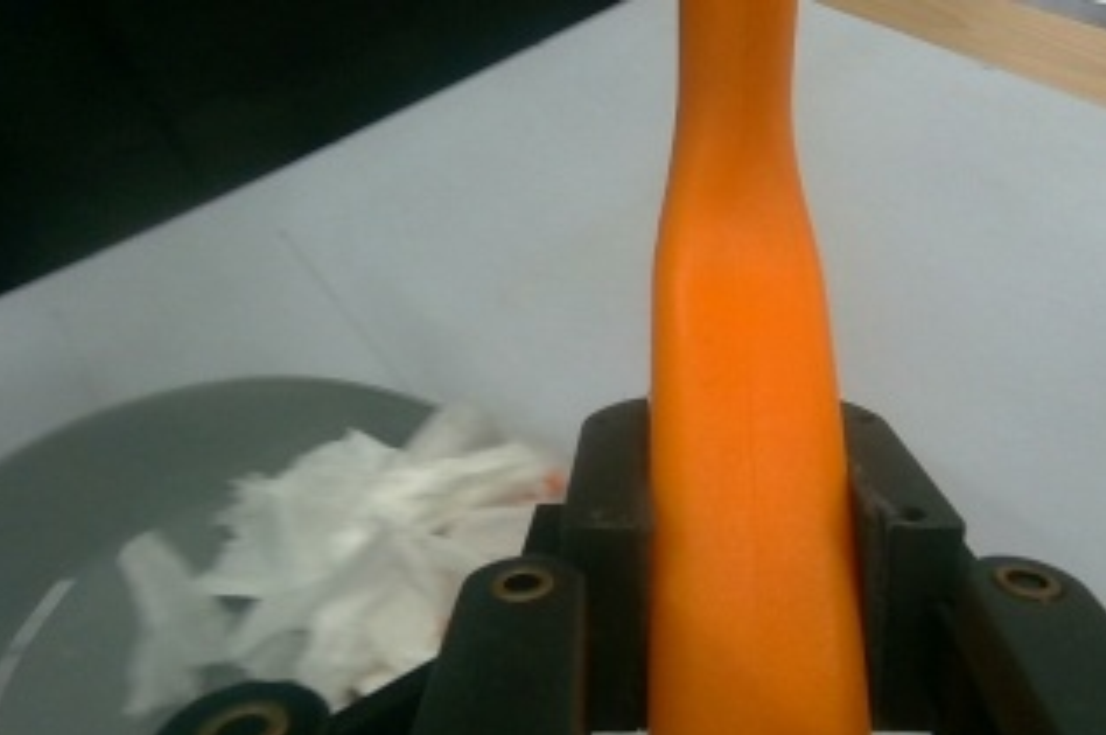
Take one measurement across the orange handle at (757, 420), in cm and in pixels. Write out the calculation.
Physical span ≈ 2.2 cm
Endpoints: (654, 423), (839, 418)
Span in pixels = sqrt((839 - 654)^2 + (423 - 418)^2) = 185 px
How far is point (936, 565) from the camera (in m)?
0.076
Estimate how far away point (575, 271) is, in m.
0.290
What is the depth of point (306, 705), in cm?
6.0
